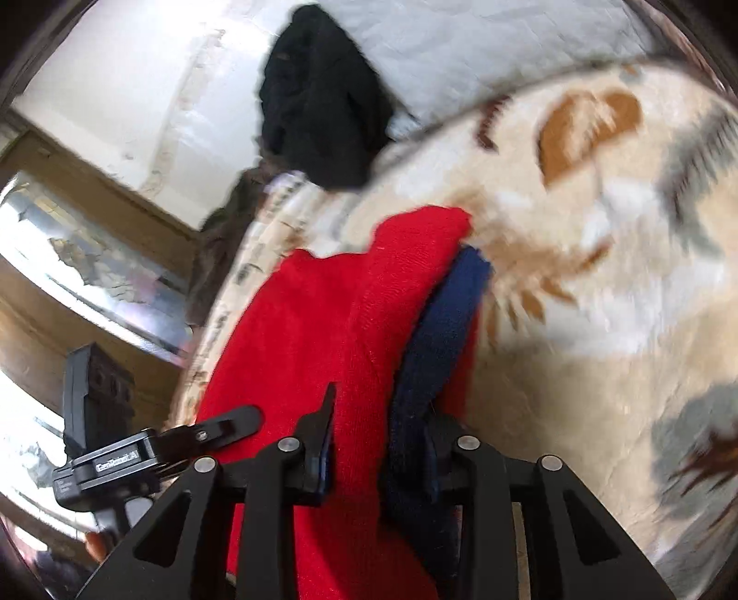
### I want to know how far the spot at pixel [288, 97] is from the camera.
39cm

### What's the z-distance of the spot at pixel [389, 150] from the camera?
40cm

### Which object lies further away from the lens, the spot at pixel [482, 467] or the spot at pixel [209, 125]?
the spot at pixel [209, 125]

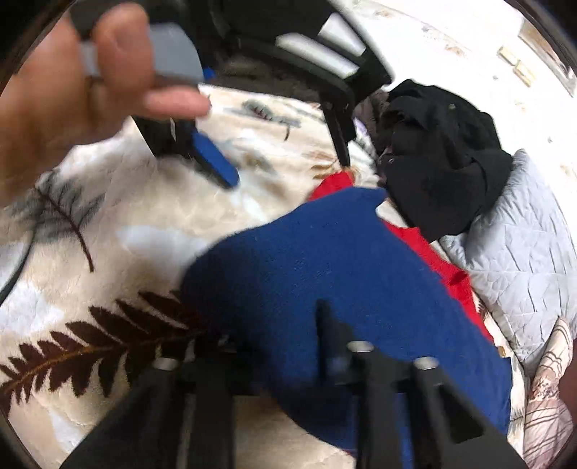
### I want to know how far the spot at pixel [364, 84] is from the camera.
9cm

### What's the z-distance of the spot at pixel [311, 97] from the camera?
47cm

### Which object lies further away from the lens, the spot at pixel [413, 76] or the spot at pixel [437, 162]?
the spot at pixel [413, 76]

